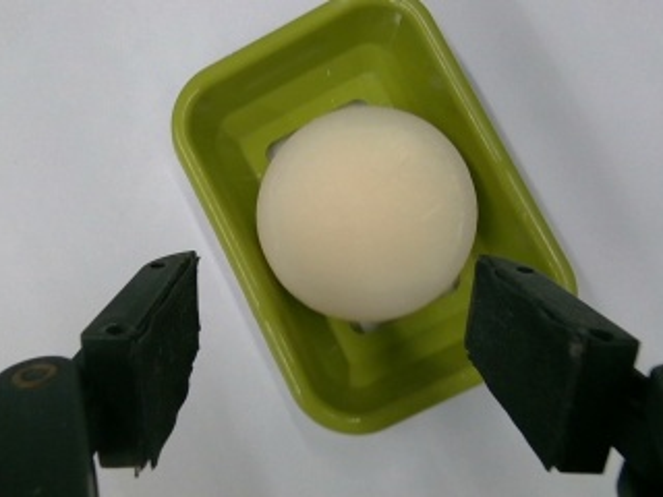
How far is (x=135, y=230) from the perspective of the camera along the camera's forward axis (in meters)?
0.178

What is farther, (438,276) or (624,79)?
(624,79)

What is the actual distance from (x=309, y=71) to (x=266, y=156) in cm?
3.4

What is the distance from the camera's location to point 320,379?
14.7cm

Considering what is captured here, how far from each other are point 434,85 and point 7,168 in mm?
176

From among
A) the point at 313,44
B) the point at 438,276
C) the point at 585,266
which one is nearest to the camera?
the point at 438,276

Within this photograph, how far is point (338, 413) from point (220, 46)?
147 mm

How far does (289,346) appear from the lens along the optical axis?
0.140 metres

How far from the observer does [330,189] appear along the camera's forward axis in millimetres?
130

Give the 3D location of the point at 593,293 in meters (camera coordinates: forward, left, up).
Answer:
(0.174, -0.095, -0.016)

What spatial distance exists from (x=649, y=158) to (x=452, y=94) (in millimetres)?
85

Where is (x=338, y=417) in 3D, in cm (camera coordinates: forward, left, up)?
(13.9, -0.2, -5.2)

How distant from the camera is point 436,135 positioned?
134 mm

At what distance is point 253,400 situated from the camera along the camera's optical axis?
17.4 centimetres

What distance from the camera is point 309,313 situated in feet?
0.531

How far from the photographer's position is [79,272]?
17.8cm

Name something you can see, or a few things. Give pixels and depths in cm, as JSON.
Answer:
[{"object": "small green tray", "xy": [226, 114], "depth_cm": 16.0}]

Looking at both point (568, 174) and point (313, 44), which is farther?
point (568, 174)
